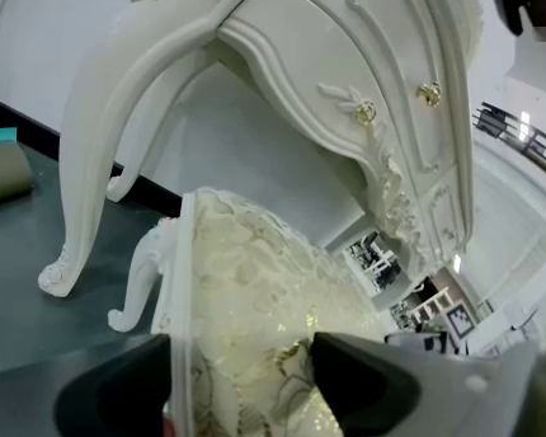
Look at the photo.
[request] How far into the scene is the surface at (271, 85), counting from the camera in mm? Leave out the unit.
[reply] 156
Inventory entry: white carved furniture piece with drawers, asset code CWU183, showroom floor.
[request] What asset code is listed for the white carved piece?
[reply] CWU183
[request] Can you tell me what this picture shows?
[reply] A tilted close view of ornate white furniture with curved legs and gold-coloured knobs, beside a cream patterned padded seat, with dark gripper fingers at the bottom.
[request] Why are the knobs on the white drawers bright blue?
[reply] They aren't blue; they're gold-coloured.
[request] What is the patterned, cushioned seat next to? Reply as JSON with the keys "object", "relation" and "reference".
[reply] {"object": "patterned cushioned seat", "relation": "next to", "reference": "white carved furniture with drawers"}
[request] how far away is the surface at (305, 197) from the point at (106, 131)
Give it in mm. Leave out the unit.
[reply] 695
